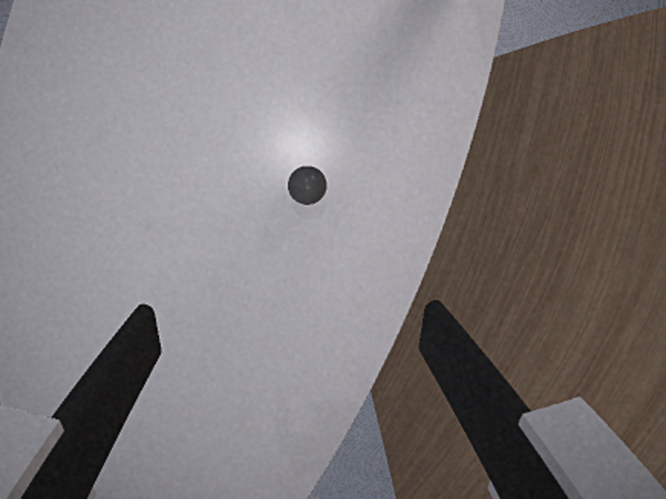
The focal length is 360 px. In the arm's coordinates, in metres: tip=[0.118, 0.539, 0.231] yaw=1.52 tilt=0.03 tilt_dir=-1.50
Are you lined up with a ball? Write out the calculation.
Ball: pixel (306, 185)
Going straight down, the gripper lands at: (296, 199)
Gap right in the image ≈ 0.010 m
Gap up in the image ≈ 0.016 m
Image right, in the arm's axes = (cos(yaw), sin(yaw)) = (cos(1.52), sin(1.52)) = (0.051, 0.999)
Image up, in the arm's axes = (-sin(yaw), cos(yaw)) = (-0.999, 0.051)
Move = gap right × image right + gap up × image up = 0.010 × (0.051, 0.999) + 0.016 × (-0.999, 0.051) = (-0.015, 0.011) m
Target = tip + move = (0.118, 0.539) + (-0.015, 0.011) = (0.103, 0.550) m
Distance to move = √((-0.015)² + 0.011²) = 0.019 m
Lined up (within 0.02 m)? 0.019 < 0.02, so yes
